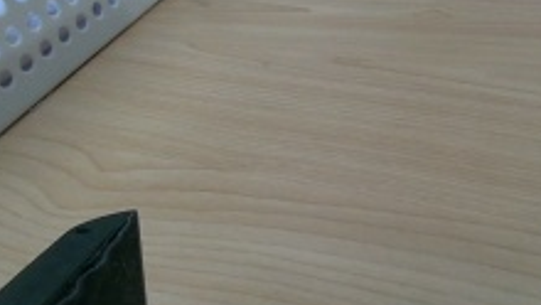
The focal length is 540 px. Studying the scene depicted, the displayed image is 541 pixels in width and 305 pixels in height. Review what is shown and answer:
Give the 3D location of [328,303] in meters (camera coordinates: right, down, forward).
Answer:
(0.018, 0.048, 0.165)

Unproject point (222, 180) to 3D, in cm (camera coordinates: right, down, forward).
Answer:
(-1.9, 1.2, 22.2)

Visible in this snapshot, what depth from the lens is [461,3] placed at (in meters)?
0.31

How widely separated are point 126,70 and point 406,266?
0.20m

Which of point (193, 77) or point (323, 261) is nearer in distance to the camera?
point (323, 261)

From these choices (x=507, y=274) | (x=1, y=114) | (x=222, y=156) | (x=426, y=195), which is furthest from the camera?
(x=1, y=114)

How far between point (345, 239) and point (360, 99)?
0.09m

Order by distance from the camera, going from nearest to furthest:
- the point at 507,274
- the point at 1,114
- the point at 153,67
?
the point at 507,274
the point at 1,114
the point at 153,67

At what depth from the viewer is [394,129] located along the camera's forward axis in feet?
0.75

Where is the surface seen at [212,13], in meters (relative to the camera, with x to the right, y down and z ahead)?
(-0.036, -0.087, 0.350)

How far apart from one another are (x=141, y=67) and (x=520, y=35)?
20.3 cm

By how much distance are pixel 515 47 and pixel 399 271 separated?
0.15 meters

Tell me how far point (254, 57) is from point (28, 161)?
124 mm

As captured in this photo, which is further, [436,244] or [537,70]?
[537,70]

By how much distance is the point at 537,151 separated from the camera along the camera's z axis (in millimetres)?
203

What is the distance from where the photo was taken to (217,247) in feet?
0.63

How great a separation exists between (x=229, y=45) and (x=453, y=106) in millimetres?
136

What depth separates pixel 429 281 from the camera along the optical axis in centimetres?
16.5

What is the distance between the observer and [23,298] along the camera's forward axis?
68 mm

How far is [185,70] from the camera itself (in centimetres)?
29.9

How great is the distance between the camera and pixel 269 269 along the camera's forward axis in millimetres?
180

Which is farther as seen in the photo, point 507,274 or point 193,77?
point 193,77

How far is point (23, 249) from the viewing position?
210 millimetres
